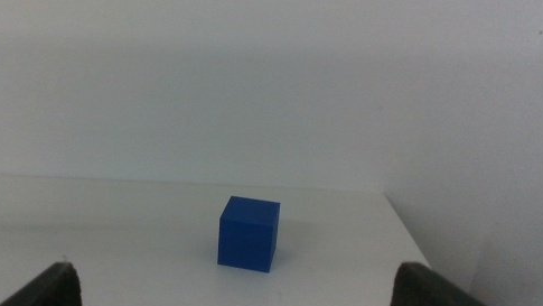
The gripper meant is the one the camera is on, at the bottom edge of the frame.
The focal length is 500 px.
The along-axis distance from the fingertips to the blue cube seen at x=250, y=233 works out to 0.312 meters.
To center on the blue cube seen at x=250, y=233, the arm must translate right.
